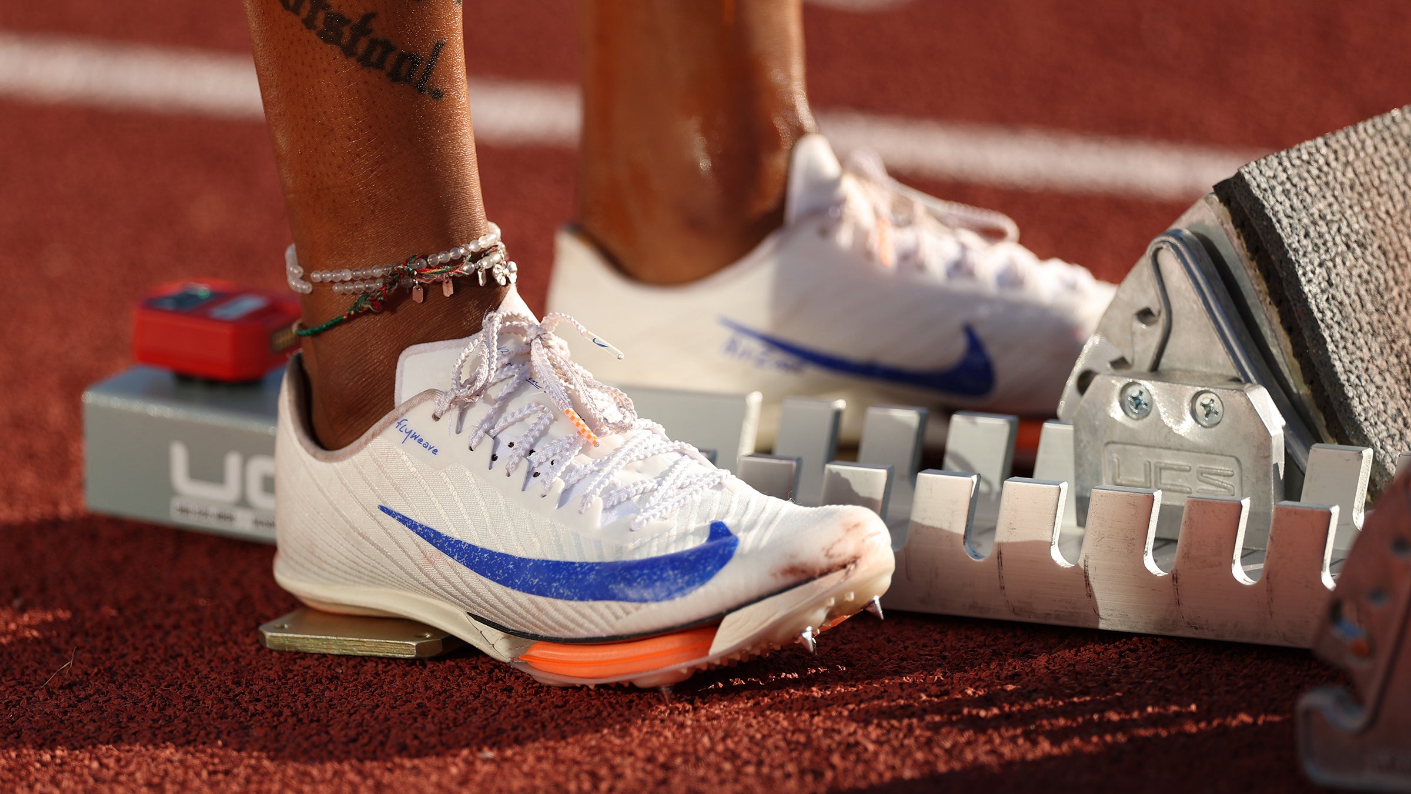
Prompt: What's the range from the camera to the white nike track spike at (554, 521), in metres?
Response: Around 0.804 m

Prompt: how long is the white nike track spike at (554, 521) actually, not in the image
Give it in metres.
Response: Around 0.251 m

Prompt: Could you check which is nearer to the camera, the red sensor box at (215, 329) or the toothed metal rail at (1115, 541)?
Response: The toothed metal rail

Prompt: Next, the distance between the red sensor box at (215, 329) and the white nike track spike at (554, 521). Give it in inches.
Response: Around 12.2 in

